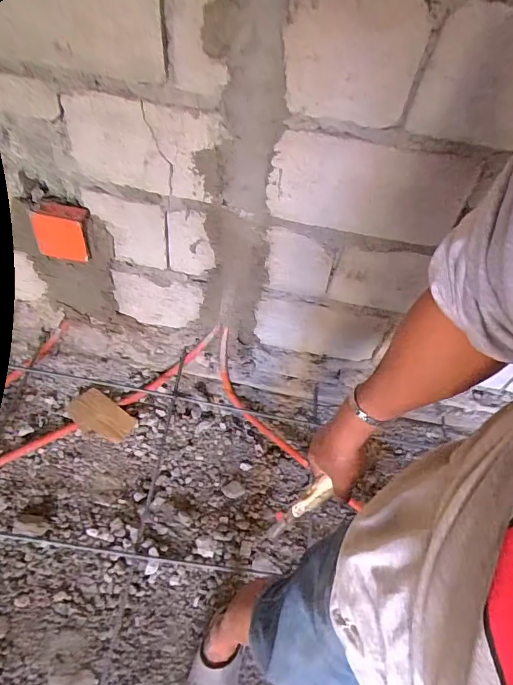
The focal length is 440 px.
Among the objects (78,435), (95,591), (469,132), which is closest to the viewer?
(469,132)

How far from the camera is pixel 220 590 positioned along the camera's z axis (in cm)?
101.5

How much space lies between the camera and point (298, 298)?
1148 mm

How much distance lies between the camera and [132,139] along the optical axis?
873mm

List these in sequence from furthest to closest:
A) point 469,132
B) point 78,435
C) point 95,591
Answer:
point 78,435, point 95,591, point 469,132

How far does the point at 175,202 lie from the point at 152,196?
0.052m

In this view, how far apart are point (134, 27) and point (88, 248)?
547 millimetres

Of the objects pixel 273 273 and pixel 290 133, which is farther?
pixel 273 273

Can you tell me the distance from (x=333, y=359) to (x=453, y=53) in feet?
2.647

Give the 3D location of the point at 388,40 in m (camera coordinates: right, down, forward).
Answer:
(0.207, -0.474, 0.684)

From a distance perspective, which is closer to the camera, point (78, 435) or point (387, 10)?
point (387, 10)

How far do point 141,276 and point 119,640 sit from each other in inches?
33.61

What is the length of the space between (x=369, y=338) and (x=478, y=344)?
3.092ft

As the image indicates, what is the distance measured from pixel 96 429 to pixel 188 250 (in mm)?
548

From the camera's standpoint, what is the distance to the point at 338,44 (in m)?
0.697

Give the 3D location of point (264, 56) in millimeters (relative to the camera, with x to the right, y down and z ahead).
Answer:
(13, -471, 716)

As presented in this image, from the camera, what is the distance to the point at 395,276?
1.038 metres

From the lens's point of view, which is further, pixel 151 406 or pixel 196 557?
pixel 151 406

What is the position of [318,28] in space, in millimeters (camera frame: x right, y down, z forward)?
(96, -487, 675)

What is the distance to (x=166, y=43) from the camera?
72.6 cm

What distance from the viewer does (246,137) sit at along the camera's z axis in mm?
835

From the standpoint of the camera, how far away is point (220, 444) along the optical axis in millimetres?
1226

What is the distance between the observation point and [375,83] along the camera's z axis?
0.726 m
